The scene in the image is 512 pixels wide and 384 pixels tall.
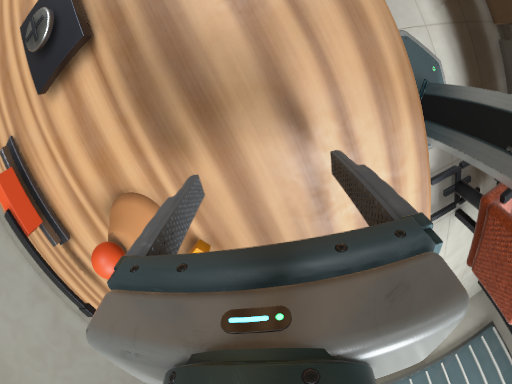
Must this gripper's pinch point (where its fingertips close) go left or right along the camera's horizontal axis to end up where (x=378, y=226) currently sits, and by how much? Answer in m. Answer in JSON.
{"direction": "right", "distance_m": 0.038}

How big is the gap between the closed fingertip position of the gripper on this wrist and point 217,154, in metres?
0.078

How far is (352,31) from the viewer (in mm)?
183

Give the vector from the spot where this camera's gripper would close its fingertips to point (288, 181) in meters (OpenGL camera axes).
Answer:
(0.032, -0.005, -0.062)

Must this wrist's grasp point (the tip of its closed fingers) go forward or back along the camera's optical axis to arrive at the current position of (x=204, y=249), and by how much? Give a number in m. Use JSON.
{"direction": "forward", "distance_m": 0.094}

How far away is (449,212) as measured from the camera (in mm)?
1205

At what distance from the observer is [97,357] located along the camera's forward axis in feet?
6.883

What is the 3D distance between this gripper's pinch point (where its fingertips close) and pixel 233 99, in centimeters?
9.4

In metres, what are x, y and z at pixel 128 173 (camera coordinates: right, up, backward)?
(-0.179, 0.026, -0.269)

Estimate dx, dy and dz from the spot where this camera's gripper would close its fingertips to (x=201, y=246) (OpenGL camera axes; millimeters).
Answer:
(-88, -97, -95)

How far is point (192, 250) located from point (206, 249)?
0.022m

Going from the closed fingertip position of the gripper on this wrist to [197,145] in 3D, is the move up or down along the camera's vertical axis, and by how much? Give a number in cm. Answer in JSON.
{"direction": "up", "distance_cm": 3.8}

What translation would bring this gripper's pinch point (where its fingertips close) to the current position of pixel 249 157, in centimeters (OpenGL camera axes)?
(-1.7, 2.3, -4.9)

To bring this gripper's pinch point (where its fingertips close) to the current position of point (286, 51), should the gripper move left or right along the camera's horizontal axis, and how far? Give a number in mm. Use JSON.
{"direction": "right", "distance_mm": 24}

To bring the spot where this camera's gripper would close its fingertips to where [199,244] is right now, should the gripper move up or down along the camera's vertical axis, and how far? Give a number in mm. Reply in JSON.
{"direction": "down", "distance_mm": 94}

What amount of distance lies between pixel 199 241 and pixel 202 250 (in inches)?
0.64

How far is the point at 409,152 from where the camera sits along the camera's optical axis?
0.799 ft

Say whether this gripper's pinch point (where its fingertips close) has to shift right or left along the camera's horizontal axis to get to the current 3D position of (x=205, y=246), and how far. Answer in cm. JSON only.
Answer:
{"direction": "left", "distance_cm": 8.3}

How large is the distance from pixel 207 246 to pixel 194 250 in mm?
22

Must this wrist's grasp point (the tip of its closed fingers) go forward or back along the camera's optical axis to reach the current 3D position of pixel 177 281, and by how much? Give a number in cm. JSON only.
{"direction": "back", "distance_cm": 13.8}
